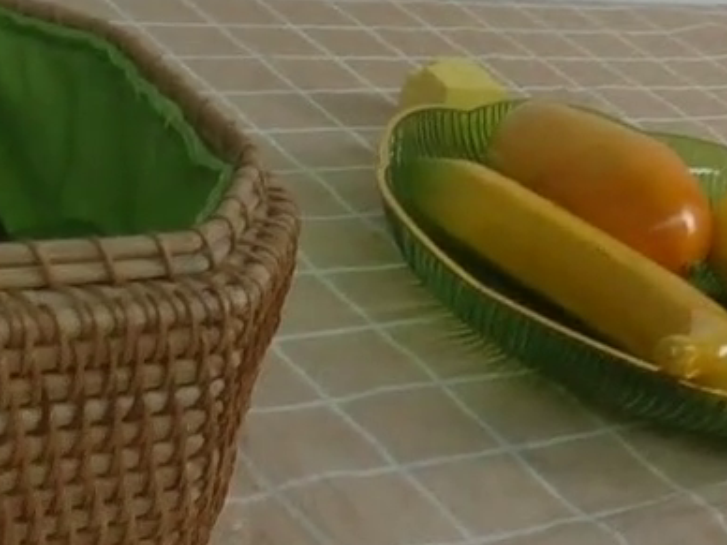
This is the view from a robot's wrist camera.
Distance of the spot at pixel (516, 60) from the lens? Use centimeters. 97.9
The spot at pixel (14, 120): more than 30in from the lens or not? No
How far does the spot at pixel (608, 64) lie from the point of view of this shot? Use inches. 40.2
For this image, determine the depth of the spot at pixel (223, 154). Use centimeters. 41.4
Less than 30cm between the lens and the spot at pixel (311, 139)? No
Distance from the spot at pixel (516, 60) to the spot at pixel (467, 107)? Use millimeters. 257
